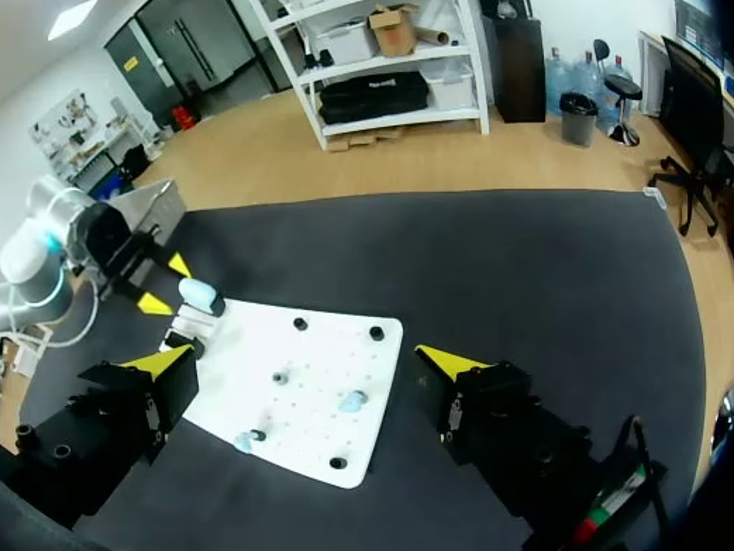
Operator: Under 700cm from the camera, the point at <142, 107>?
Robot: Yes
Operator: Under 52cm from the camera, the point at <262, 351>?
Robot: Yes
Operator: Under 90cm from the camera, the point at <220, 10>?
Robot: No
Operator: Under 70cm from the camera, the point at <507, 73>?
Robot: No
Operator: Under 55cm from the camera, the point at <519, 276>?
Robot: Yes
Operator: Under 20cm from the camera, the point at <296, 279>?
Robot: No
